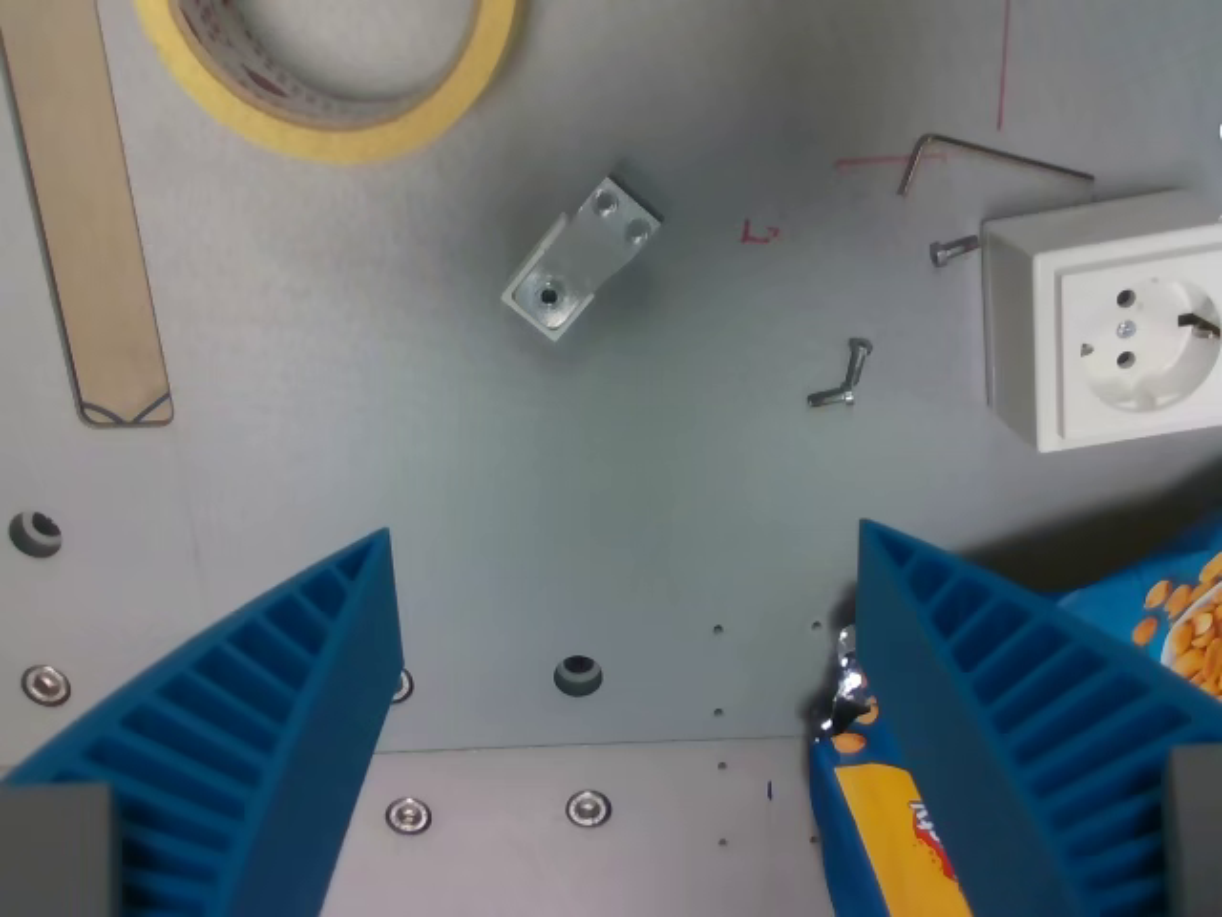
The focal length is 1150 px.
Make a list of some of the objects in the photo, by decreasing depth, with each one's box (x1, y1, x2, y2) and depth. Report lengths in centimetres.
silver screw: [386, 797, 432, 835], 45.1 cm
silver screw: [565, 789, 611, 827], 45.0 cm
silver screw: [21, 665, 71, 707], 43.2 cm
blue snack bag: [1058, 516, 1222, 697], 37.4 cm
silver screw: [930, 235, 981, 267], 36.7 cm
wooden strip: [0, 0, 174, 428], 34.7 cm
metal bracket: [502, 178, 663, 340], 34.3 cm
white power socket: [983, 193, 1222, 451], 34.1 cm
silver screw: [594, 189, 619, 218], 33.3 cm
yellow tape roll: [136, 0, 519, 164], 30.4 cm

